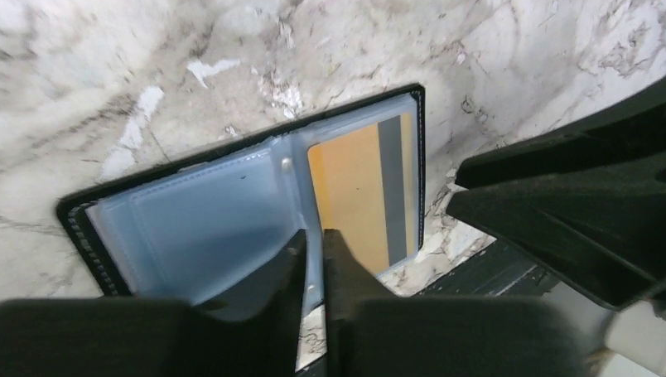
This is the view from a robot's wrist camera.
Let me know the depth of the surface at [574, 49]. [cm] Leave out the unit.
24.5
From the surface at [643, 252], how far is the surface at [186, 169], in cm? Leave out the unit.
17.6
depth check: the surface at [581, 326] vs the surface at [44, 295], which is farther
surface at [581, 326]
